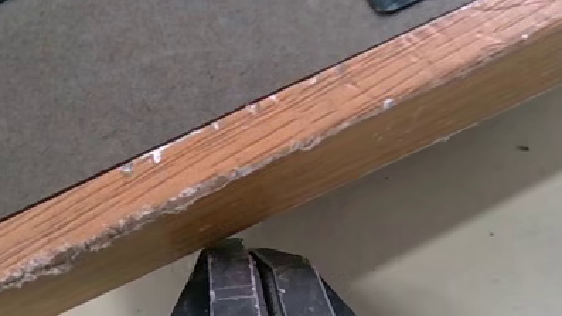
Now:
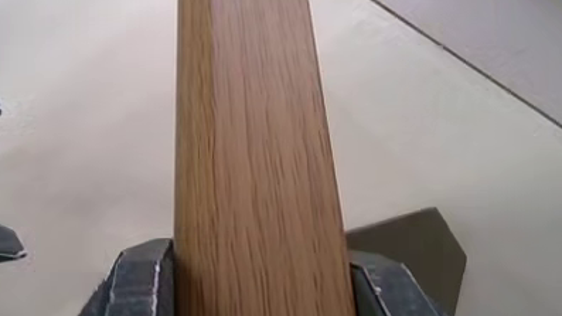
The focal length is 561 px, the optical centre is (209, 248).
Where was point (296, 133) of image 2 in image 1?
moved
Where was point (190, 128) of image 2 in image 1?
moved
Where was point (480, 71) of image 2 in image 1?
out of view
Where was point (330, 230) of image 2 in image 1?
moved
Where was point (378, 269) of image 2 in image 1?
on the gripper
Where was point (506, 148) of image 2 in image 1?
out of view
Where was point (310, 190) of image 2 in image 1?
moved
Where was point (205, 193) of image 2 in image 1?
moved
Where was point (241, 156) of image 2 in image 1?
moved
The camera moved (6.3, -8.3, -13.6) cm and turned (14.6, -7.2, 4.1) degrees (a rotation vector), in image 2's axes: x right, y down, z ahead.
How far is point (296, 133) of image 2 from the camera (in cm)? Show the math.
Same point in image 1: it moved, so can't triangulate
Depth by eye ≈ 10.7 cm
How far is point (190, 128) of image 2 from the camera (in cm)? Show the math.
Same point in image 1: it moved, so can't triangulate
Depth by eye ≈ 11.3 cm
